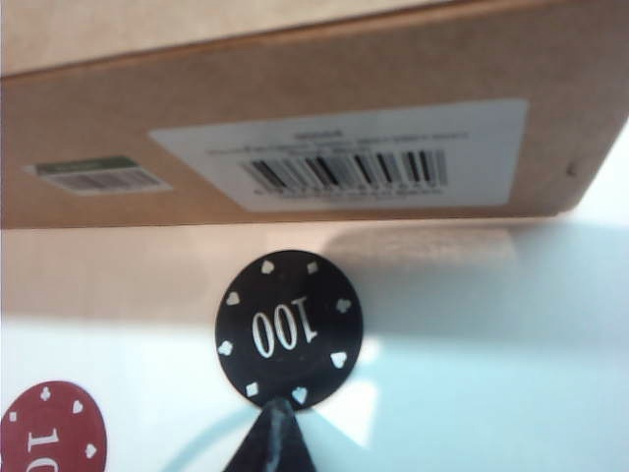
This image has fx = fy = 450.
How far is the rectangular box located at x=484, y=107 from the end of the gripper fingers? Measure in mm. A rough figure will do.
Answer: 71
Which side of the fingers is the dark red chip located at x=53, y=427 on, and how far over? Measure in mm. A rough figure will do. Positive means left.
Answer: 66
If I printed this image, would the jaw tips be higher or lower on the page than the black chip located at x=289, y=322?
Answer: lower
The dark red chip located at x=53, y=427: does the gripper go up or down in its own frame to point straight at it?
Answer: down
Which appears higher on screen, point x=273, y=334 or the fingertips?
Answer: point x=273, y=334
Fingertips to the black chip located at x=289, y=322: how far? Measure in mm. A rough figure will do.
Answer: 23
